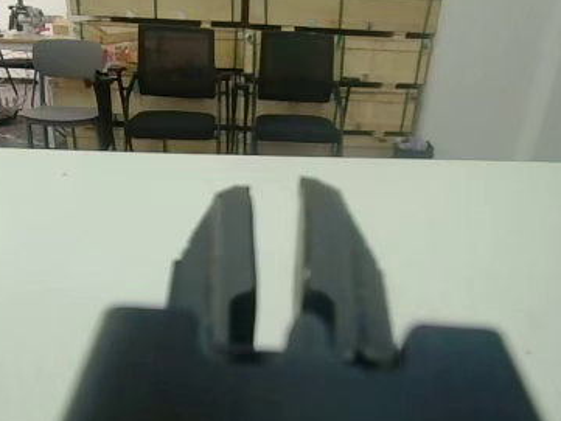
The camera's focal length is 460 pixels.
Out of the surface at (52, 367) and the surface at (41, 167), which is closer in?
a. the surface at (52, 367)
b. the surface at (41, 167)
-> a. the surface at (52, 367)
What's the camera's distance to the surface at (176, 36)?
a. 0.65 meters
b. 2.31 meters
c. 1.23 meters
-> b. 2.31 meters
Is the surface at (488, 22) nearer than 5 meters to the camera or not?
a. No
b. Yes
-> b. Yes
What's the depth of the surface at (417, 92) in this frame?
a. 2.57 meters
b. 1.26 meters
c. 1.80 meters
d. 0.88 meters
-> a. 2.57 meters
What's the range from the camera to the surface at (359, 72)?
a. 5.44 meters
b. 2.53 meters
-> b. 2.53 meters
